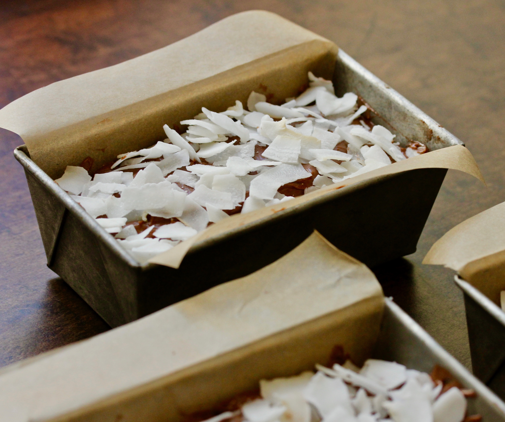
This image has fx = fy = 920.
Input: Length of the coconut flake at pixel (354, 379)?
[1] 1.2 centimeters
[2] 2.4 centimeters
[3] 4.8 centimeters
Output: 2
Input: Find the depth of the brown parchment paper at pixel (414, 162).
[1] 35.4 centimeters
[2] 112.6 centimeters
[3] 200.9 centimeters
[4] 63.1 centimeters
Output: 1
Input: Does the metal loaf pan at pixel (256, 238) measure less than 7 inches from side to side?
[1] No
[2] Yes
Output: 2
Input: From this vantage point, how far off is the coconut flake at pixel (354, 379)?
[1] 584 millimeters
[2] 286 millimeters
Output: 2
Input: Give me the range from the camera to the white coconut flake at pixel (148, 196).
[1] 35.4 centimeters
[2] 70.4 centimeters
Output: 1
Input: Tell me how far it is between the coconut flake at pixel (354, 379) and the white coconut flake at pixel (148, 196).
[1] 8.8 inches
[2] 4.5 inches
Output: 2
